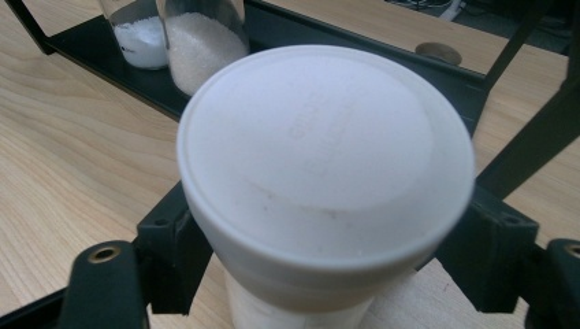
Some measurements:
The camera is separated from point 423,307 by 174 millimeters.
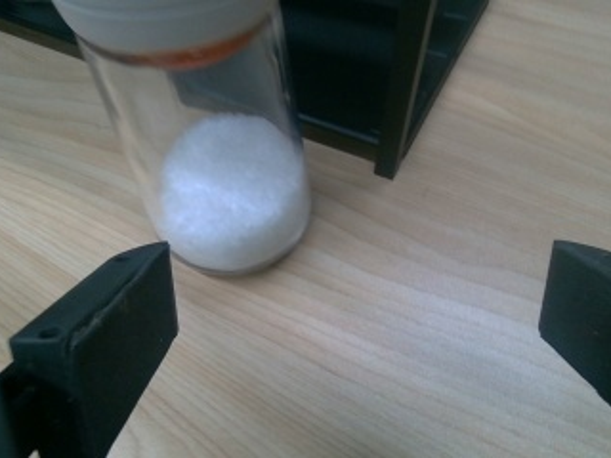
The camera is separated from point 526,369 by 166 millimeters.
